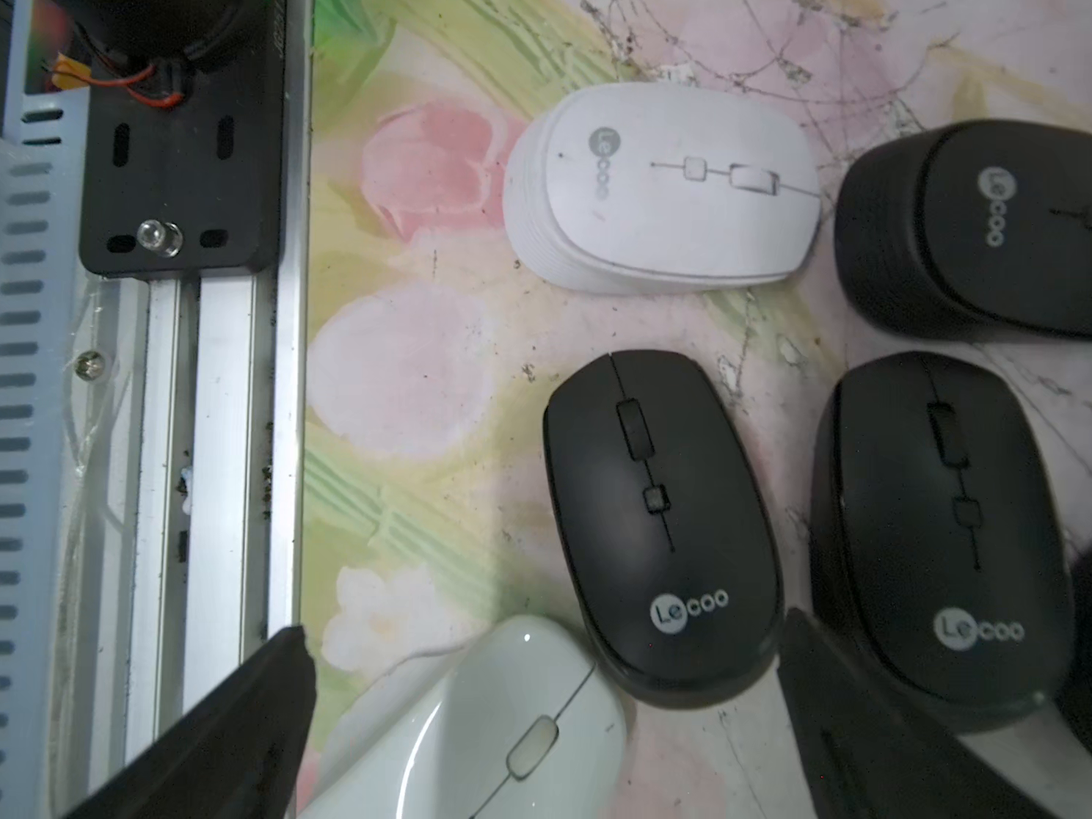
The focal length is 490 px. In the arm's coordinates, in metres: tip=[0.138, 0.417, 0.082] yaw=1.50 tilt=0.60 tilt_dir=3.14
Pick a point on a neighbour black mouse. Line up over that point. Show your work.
Neighbour black mouse: pixel (1007, 227)
Spot straight below the gripper: (554, 563)
Gap right in the image ≈ 0.121 m
Gap up in the image ≈ 0.091 m
Image right, in the arm's axes = (cos(yaw), sin(yaw)) = (cos(1.50), sin(1.50)) = (0.071, 0.997)
Image up, in the arm's axes = (-sin(yaw), cos(yaw)) = (-0.997, 0.071)
Move = gap right × image right + gap up × image up = 0.121 × (0.071, 0.997) + 0.091 × (-0.997, 0.071) = (-0.082, 0.127) m
New position = tip + move = (0.138, 0.417) + (-0.082, 0.127) = (0.056, 0.544) m
Length of the move = √((-0.082)² + 0.127²) = 0.151 m
Lined up before the move (within 0.02 m)? 0.151 ≥ 0.02, so no
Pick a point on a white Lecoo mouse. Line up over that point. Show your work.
White Lecoo mouse: pixel (660, 181)
Spot straight below the gripper: (554, 563)
Gap right in the image ≈ 0.031 m
Gap up in the image ≈ 0.106 m
Image right, in the arm's axes = (cos(yaw), sin(yaw)) = (cos(1.50), sin(1.50)) = (0.071, 0.997)
Image up, in the arm's axes = (-sin(yaw), cos(yaw)) = (-0.997, 0.071)
Move = gap right × image right + gap up × image up = 0.031 × (0.071, 0.997) + 0.106 × (-0.997, 0.071) = (-0.103, 0.038) m
New position = tip + move = (0.138, 0.417) + (-0.103, 0.038) = (0.035, 0.455) m
Length of the move = √((-0.103)² + 0.038²) = 0.110 m
Lined up before the move (within 0.02 m)? 0.110 ≥ 0.02, so no
